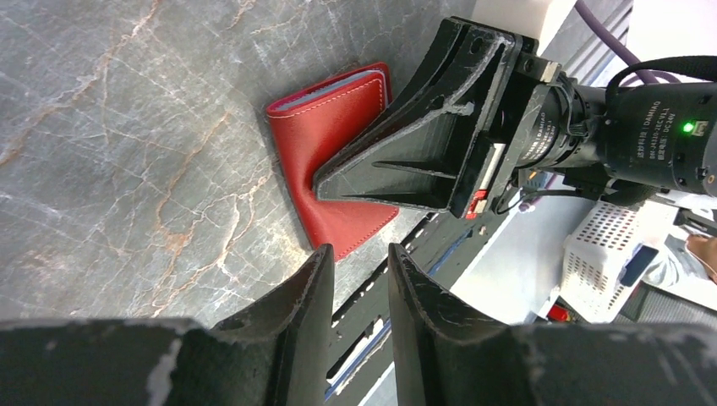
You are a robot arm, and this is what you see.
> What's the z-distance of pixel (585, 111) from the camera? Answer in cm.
about 22.2 cm
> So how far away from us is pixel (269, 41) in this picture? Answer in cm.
about 17.6 cm
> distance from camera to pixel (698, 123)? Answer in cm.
about 17.1 cm
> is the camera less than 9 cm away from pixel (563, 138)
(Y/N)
N
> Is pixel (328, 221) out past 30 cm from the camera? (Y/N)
N
